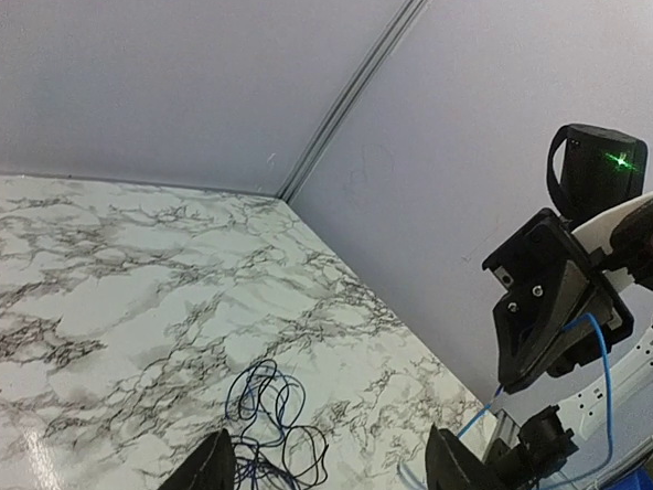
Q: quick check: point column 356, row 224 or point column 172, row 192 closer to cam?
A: Point column 172, row 192
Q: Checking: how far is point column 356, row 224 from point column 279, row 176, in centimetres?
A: 22.8 cm
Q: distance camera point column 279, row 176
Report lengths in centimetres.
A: 90.7 cm
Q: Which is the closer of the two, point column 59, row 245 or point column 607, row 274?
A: Point column 607, row 274
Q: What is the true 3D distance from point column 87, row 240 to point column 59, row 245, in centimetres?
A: 4.5 cm
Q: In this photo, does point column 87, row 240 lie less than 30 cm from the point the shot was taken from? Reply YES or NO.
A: NO
